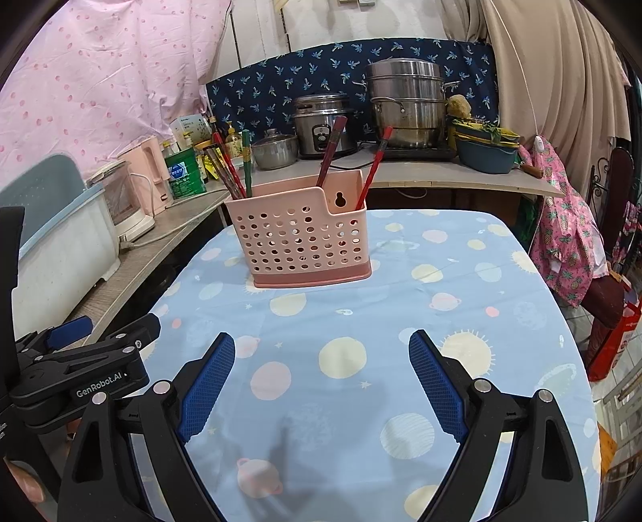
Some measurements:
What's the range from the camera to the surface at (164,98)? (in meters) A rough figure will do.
Estimated at 0.73 meters.

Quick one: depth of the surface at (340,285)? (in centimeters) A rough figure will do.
About 35 centimeters from the camera.

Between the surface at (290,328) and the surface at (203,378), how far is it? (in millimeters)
approx 229 millimeters

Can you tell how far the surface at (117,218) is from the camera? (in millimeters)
That's 538 millimeters.

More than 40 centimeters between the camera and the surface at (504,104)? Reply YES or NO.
YES

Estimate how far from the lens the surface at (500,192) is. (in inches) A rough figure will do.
Around 25 inches.

